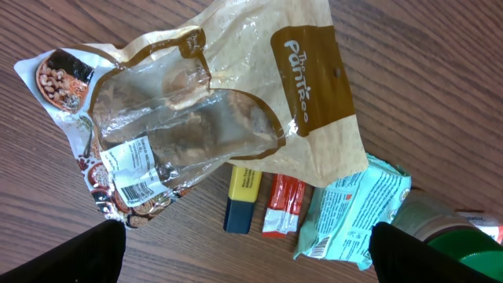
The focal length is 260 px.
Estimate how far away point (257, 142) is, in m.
0.175
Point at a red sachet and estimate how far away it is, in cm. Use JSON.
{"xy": [284, 206], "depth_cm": 22.7}
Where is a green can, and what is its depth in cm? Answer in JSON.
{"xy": [451, 231], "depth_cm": 18.2}
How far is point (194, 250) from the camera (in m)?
0.252
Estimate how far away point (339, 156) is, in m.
0.189
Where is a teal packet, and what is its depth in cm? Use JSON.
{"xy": [354, 216], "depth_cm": 21.8}
